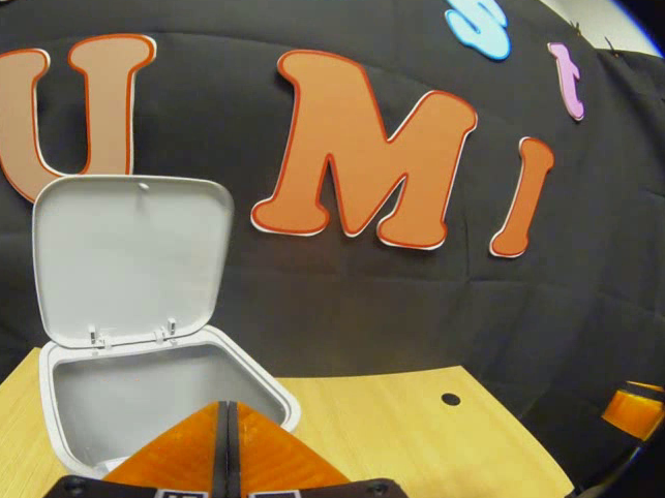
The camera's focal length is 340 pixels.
Which is the far one, the spot at column 240, row 218 or the spot at column 268, row 318? The spot at column 268, row 318.
More than 30 centimetres between the camera and the spot at column 393, row 214? (yes/no) Yes.
Tell me whether the spot at column 206, row 230 is closer to the camera than the spot at column 294, row 32. (yes/no) Yes.
Depth estimate for the spot at column 5, row 444, please. Roughly is fine. Don't use digits. Twenty-seven centimetres.
Give me the depth of the spot at column 238, row 79. Roughly is fine. Don't use digits. Forty-five centimetres.
